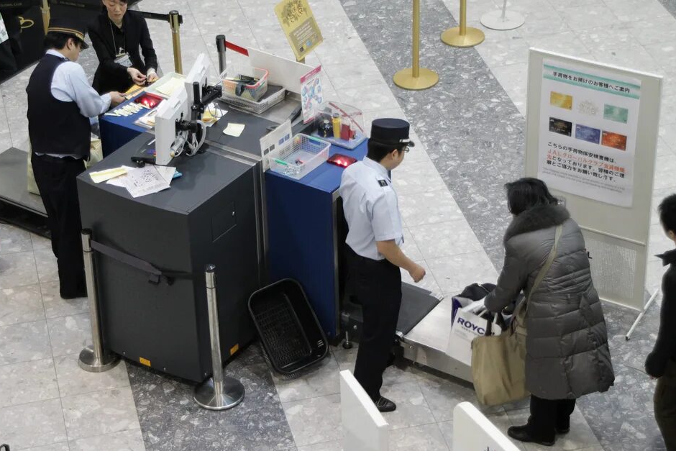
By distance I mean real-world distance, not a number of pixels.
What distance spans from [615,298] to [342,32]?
414cm

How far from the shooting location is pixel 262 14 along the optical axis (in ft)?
33.3

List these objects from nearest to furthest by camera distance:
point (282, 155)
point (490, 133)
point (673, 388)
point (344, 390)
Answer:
point (344, 390)
point (673, 388)
point (282, 155)
point (490, 133)

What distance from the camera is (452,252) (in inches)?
286

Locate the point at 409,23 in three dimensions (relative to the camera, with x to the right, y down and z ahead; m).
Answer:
(0.64, -1.82, 9.96)

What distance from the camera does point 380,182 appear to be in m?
5.50

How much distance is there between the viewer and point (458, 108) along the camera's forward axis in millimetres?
8796

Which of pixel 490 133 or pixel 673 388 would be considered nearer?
pixel 673 388

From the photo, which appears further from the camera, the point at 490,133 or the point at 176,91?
the point at 490,133

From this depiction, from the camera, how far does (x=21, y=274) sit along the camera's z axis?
7.19 metres

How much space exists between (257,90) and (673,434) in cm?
305

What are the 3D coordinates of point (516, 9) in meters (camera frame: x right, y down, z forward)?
(1.62, -1.96, 10.03)

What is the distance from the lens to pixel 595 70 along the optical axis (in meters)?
5.99

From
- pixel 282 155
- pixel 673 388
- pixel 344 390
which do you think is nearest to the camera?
pixel 344 390

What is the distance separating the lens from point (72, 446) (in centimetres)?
588

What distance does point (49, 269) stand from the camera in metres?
7.24

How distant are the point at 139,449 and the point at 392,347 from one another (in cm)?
149

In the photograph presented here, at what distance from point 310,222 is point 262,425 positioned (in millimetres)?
1139

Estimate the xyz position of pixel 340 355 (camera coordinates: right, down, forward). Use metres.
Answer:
(0.01, 0.76, 6.50)

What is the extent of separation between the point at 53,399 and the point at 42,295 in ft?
3.32

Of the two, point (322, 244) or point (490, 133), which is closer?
point (322, 244)

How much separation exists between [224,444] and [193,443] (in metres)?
0.17

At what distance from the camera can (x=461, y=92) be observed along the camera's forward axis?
354 inches
